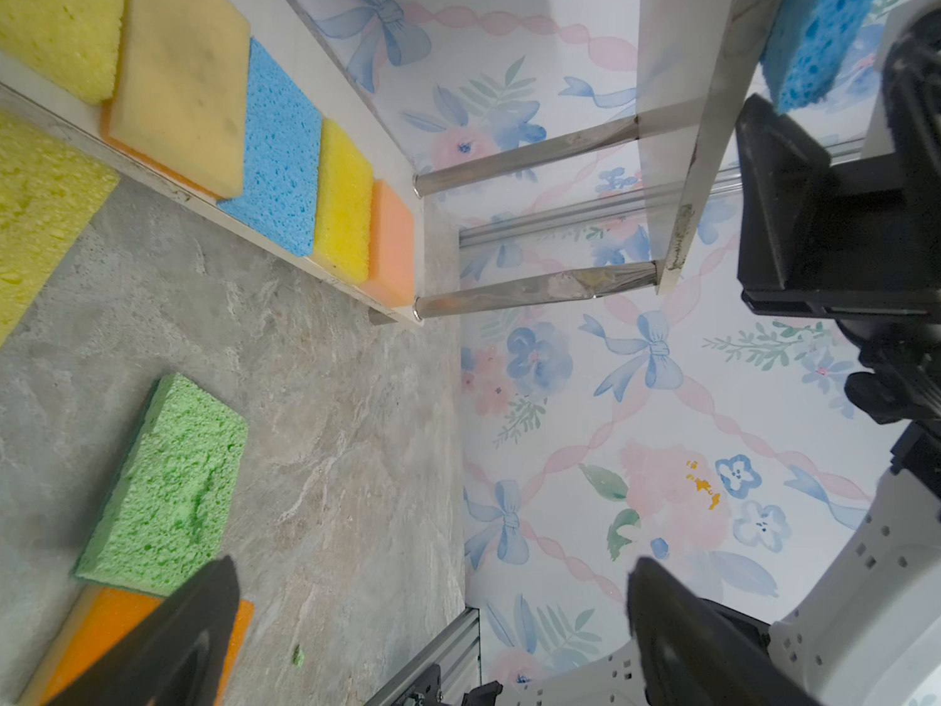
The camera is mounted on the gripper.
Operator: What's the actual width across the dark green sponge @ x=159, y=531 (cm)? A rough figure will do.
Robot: About 7 cm.
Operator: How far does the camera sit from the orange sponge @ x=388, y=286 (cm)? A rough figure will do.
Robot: About 41 cm.
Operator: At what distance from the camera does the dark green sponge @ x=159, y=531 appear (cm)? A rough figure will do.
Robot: About 24 cm.
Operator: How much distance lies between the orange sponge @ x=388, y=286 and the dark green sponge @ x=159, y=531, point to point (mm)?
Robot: About 252 mm.
